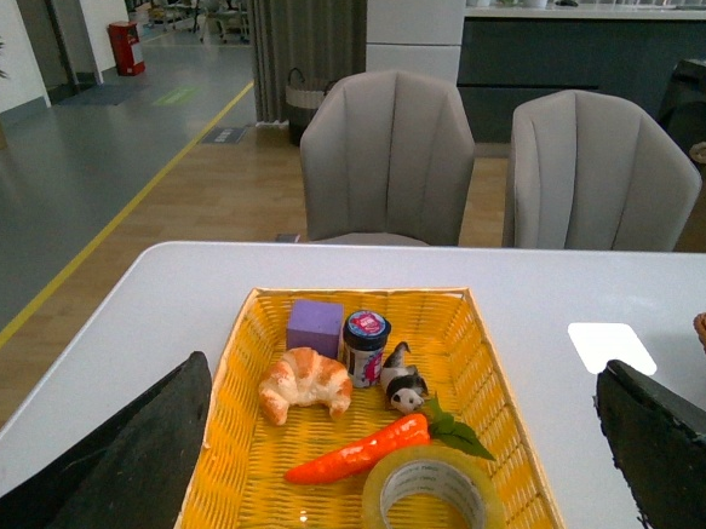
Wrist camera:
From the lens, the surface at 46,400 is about 55 cm away.
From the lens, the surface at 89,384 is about 57 cm away.
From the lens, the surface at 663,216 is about 100 cm away.
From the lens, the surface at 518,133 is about 101 cm away.
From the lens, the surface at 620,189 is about 102 cm away.
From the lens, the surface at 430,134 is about 111 cm away.
